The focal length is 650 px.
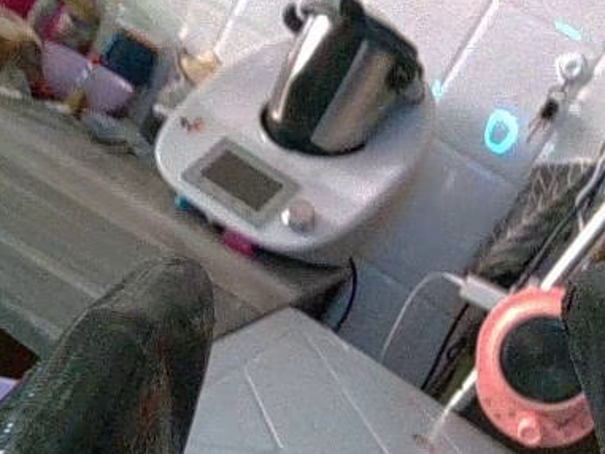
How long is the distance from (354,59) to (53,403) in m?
0.781

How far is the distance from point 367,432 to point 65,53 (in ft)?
2.475

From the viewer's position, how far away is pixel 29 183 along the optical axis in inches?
23.23

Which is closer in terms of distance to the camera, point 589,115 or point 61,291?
point 61,291

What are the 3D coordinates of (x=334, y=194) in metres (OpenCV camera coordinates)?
(0.041, -0.041, 0.804)

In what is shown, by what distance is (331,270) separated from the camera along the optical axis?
90.7 cm

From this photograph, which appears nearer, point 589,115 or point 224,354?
point 224,354

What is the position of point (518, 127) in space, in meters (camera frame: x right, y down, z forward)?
(0.337, -0.155, 0.981)

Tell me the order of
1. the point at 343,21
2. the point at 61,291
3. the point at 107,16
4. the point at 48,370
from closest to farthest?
the point at 48,370, the point at 61,291, the point at 343,21, the point at 107,16

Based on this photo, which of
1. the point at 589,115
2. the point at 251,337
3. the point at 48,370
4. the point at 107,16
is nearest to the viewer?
the point at 48,370

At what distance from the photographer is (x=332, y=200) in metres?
0.797

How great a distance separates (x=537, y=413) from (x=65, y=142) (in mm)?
627

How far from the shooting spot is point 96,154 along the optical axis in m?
0.823

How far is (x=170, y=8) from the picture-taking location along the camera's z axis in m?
1.137

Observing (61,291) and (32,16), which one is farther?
(32,16)

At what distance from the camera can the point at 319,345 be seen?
24.73 inches

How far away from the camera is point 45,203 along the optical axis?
566 millimetres

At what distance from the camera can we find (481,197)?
1000 mm

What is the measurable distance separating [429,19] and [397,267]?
1.310 feet

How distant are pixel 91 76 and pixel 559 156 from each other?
0.711 m

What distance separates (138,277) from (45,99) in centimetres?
93.1

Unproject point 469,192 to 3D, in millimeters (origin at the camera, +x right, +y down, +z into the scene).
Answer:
(266, -54, 1005)

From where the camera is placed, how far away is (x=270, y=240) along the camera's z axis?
763mm
